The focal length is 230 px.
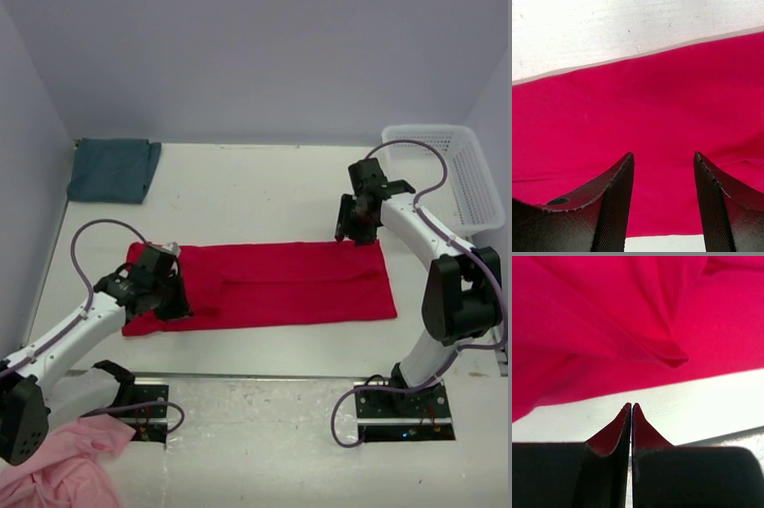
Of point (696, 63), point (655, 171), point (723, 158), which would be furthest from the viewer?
point (655, 171)

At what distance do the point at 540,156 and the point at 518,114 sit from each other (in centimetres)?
5.3

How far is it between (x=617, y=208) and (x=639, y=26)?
0.151 metres

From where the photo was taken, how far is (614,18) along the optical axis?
194mm

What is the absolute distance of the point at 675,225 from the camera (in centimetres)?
29.4

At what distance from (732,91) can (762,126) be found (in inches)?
1.76

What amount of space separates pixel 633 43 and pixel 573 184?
0.183 meters

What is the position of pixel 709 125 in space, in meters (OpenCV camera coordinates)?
(0.070, -0.001, 0.219)

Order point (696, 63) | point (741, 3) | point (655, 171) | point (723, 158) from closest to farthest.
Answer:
point (741, 3)
point (696, 63)
point (723, 158)
point (655, 171)

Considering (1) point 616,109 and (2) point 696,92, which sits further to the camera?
(1) point 616,109

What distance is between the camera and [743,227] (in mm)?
55

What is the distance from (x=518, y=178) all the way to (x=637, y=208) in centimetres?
15.1

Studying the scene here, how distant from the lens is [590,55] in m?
0.213

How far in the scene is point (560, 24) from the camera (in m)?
0.206

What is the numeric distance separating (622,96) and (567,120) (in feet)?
0.219

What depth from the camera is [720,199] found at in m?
0.077

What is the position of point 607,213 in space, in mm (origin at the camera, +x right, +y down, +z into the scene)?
(-10, 30, 82)

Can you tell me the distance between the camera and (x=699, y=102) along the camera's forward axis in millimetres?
211

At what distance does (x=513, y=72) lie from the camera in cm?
23.8

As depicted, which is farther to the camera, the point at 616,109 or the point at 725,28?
the point at 616,109

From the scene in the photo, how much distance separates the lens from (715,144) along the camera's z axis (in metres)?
0.226

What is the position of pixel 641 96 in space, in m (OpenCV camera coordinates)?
(0.004, -0.028, 0.220)
